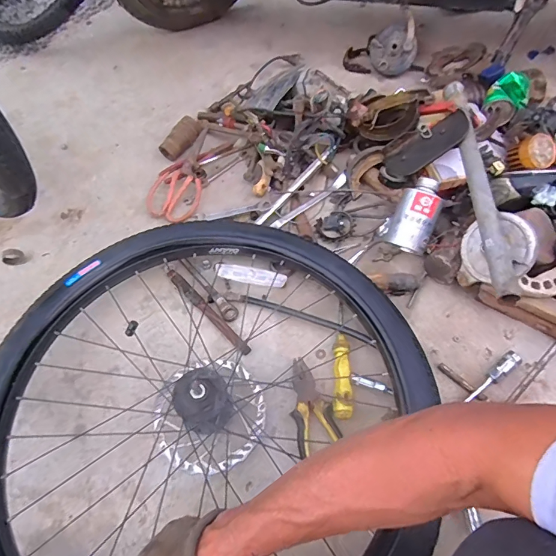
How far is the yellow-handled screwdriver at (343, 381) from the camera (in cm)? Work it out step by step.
Edge pixels: (343, 334), (343, 420)
Physical span across the line of sight ≈ 12.4 cm
Span in pixels = 420 - 334 = 86 px
Focal length ≈ 410 px
Distance from the camera = focal length · physical span / span in pixels = 410 · 12.4 / 86 = 59.1 cm
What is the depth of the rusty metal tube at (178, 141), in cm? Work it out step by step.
Edge pixels: (196, 118), (166, 158)
Physical span across the line of sight ≈ 10.0 cm
Span in pixels = √((196 - 166)² + (158 - 118)²) = 50 px
Distance from the camera = focal length · physical span / span in pixels = 410 · 10.0 / 50 = 82.0 cm
